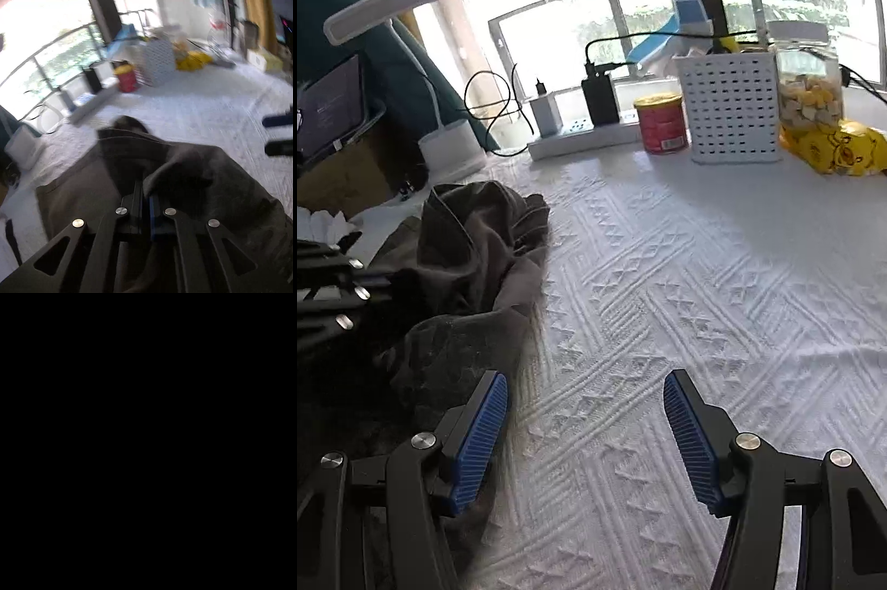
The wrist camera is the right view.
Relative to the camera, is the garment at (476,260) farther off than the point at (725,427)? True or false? True.
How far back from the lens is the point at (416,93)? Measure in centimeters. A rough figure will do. 41 centimeters.
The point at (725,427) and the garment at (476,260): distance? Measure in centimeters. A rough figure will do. 18 centimeters.
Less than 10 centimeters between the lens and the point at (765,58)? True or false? False.
